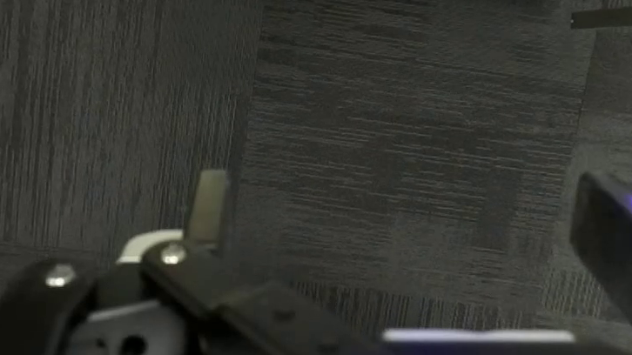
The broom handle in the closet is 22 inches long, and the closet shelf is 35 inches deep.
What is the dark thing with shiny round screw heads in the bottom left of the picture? Part of a robot gripper
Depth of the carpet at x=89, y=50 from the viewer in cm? 112.3 cm.
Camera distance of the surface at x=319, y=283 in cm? 124.5 cm.
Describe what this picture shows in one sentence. A dim view looking down at a dark grey carpeted floor with a streaky pattern, with black mechanical gripper parts blurred along the bottom and right edges.
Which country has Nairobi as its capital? Kenya
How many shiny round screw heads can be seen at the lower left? There are two shiny screw heads.
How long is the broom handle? 22 inches
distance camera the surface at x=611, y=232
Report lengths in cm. 14.8 cm.
